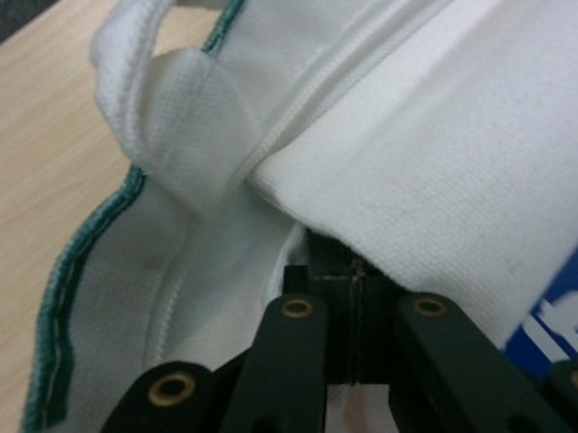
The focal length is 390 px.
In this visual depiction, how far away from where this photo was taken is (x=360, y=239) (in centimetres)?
8.8

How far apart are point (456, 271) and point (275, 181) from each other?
0.068 metres

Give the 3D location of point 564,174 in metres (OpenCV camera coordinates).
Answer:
(0.065, -0.010, 0.089)

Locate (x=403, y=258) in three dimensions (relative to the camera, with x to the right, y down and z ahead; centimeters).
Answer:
(2.5, 0.9, 8.4)

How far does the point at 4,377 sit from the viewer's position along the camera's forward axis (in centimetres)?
19.2

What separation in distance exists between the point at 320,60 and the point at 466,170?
0.074m

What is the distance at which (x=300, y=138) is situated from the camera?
139mm

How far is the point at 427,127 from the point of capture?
0.098 metres

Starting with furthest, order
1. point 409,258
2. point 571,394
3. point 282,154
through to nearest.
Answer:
point 282,154 > point 409,258 > point 571,394

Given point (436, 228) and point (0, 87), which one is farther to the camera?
point (0, 87)

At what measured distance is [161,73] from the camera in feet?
0.316

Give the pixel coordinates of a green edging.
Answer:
[73,271]

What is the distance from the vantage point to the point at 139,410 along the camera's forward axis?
5.3 centimetres

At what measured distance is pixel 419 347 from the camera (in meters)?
0.061

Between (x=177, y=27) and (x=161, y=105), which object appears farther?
(x=177, y=27)

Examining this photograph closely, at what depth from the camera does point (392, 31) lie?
5.45 inches

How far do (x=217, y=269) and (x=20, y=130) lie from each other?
0.498ft

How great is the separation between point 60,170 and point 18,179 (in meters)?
0.025
